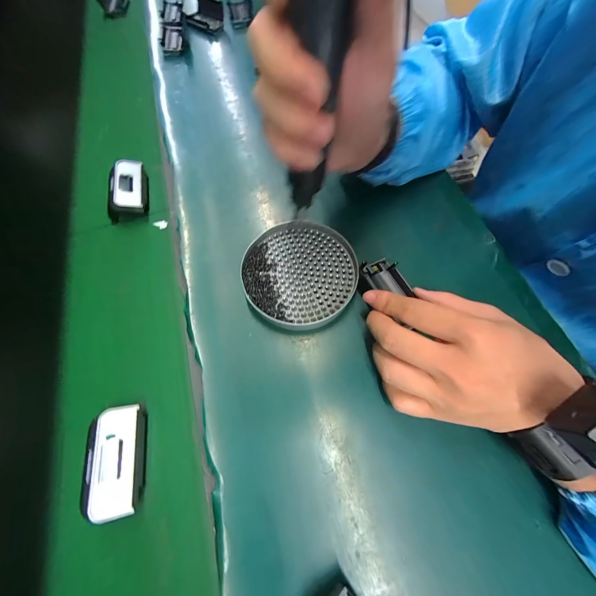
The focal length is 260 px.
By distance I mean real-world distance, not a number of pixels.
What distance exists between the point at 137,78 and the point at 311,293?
77.9 centimetres

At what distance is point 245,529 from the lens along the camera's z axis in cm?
18.9

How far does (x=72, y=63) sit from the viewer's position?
791 millimetres

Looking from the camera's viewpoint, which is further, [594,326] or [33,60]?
[33,60]

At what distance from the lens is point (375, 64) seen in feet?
0.496

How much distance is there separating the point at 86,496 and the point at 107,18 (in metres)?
0.821

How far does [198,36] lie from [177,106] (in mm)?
201

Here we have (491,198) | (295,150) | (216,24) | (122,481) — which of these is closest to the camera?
(295,150)

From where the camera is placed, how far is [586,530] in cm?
17.1

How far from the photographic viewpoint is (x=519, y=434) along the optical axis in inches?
7.06

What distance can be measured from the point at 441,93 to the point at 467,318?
23.9 centimetres

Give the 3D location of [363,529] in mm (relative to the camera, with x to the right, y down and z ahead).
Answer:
(49, 172, 190)

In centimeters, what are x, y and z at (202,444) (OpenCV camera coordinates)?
(-7.8, 12.0, 21.0)

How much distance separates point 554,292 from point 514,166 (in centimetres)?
14.2

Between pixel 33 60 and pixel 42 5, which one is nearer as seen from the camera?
pixel 42 5

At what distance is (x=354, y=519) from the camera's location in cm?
19.3

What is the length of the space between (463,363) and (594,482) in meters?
0.108

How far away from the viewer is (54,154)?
31.18 inches

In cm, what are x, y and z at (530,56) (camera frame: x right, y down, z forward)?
(20.9, -21.6, 23.0)

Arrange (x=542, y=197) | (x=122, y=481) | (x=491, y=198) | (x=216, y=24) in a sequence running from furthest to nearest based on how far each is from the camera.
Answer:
(x=216, y=24) → (x=491, y=198) → (x=542, y=197) → (x=122, y=481)

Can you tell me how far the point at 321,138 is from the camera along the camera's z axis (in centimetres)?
16.6

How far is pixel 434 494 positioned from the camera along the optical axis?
20.1 cm

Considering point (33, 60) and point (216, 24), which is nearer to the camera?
point (216, 24)
